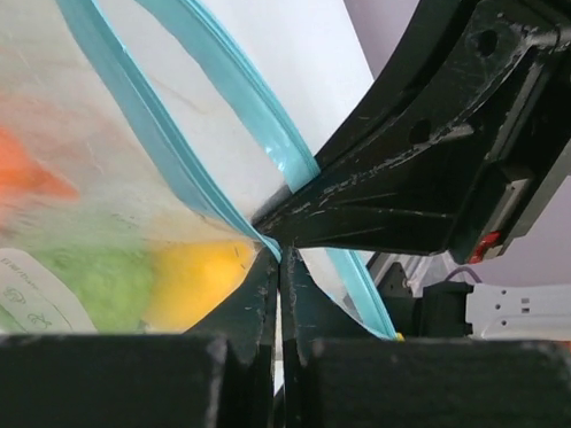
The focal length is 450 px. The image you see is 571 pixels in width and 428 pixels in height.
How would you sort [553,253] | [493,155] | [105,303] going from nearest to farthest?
[493,155]
[105,303]
[553,253]

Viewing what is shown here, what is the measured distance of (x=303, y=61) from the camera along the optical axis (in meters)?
0.585

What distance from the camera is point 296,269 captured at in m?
0.119

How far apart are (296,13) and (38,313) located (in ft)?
1.664

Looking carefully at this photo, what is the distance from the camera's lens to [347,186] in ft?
0.542

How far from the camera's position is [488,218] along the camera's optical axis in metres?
0.165

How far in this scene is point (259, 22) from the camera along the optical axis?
20.71 inches

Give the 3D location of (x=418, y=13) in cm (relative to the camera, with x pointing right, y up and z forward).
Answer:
(4.9, 7.4, 16.3)

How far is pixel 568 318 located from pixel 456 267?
0.413 metres

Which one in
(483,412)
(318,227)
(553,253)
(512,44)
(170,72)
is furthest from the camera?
(553,253)

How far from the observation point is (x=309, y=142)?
1.888ft

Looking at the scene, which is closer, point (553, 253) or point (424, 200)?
point (424, 200)

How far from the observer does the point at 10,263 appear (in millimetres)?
207

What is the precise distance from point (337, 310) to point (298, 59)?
0.532 m

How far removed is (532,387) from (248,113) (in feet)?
0.455

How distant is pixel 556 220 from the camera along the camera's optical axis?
2.471ft

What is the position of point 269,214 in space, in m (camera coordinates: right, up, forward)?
(-0.007, 0.001, 0.180)

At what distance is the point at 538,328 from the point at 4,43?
546mm

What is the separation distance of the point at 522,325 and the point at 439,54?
0.424 m

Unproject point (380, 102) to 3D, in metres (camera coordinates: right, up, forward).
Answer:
(0.035, 0.042, 0.165)

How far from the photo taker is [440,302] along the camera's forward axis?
1.856 ft

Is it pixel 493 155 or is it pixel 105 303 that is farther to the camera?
pixel 105 303

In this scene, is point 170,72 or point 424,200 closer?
point 424,200
